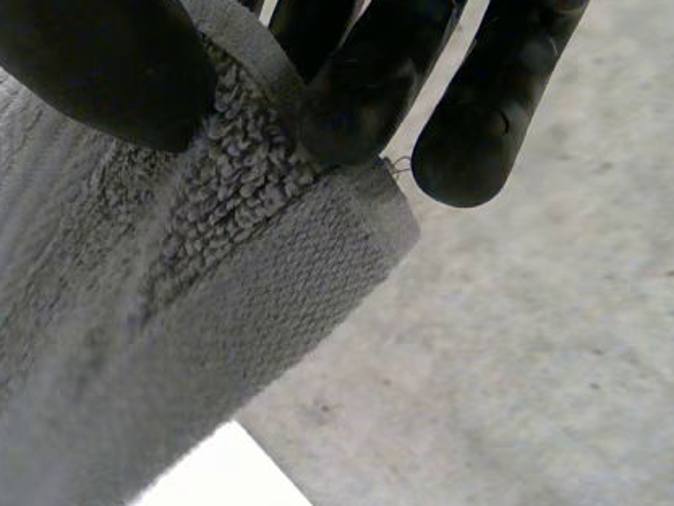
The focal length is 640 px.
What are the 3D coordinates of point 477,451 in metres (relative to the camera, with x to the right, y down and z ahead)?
(0.126, 0.180, 0.613)

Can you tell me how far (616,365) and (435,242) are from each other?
18.4 centimetres

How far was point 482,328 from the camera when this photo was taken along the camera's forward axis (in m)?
0.611

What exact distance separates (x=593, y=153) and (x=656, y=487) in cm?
27.3

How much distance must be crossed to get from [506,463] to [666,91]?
1.129ft

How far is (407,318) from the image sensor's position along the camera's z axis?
0.643 m

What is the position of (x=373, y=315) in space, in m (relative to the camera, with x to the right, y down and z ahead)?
(0.035, 0.062, 0.660)

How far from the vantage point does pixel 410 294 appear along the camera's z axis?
64.2 cm

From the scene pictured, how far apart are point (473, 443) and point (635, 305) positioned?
0.187m

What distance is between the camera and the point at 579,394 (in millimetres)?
574

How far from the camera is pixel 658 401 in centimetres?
54.7

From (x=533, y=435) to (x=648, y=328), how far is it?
0.133m

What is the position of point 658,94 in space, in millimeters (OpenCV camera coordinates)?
(262, -130, 545)

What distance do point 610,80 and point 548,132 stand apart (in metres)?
0.064

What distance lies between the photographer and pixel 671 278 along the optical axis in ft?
1.780

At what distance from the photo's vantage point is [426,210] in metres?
0.636

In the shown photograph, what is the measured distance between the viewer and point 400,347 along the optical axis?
647mm

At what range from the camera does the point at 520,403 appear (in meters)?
0.596
